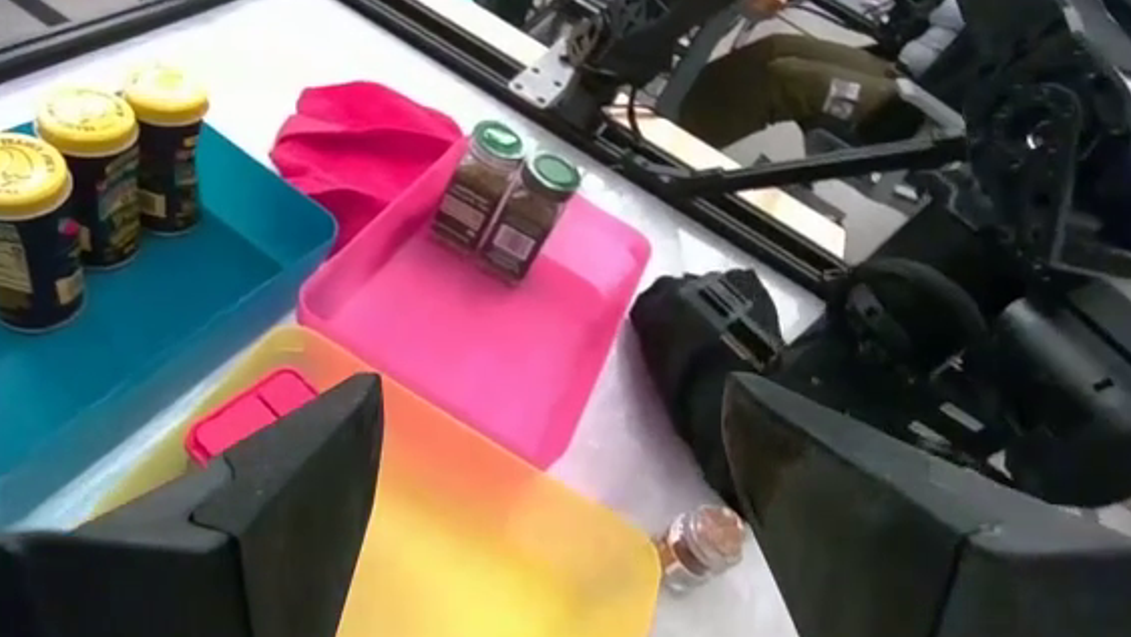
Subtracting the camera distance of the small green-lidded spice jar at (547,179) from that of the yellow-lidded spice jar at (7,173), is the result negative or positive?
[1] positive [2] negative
[2] negative
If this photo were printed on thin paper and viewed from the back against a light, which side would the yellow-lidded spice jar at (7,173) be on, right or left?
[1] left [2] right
[2] right
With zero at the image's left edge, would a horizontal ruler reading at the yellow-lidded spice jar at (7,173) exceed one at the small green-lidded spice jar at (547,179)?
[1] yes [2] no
[2] no
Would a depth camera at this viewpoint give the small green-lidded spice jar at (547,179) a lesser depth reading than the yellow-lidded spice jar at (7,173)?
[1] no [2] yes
[1] no
